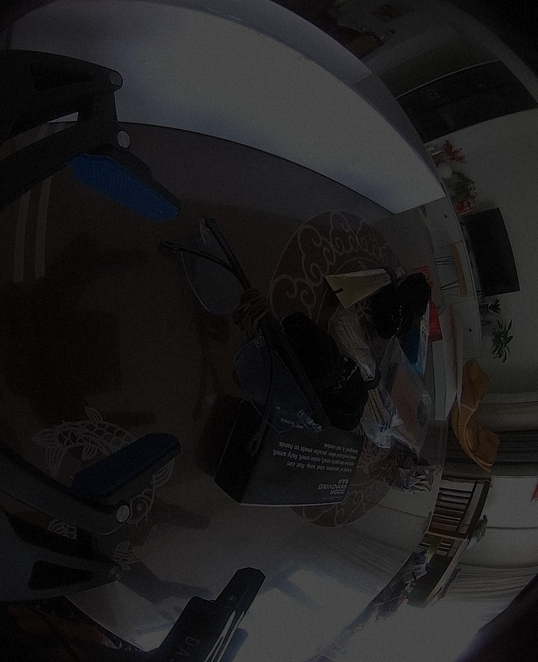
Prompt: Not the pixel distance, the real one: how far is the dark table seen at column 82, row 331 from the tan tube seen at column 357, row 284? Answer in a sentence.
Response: That's roughly 215 mm.

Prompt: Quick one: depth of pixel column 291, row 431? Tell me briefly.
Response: 129 mm, roughly.

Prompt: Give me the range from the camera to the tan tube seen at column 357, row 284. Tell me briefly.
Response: 216 mm, roughly.

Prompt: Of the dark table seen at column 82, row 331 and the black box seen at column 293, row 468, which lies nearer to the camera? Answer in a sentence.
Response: Pretty sure it's the dark table.

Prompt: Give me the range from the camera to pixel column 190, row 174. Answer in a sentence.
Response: I'd estimate 150 mm.

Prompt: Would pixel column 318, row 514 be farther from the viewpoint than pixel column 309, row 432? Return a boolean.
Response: True

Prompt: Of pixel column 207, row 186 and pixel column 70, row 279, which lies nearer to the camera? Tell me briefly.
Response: Should be pixel column 70, row 279.

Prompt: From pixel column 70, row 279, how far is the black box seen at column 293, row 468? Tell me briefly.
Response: Looks like 159 mm.

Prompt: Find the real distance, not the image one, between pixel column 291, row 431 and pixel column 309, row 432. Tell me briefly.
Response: Estimated: 15 mm.

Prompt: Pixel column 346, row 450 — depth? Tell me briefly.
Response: Looks like 156 mm.

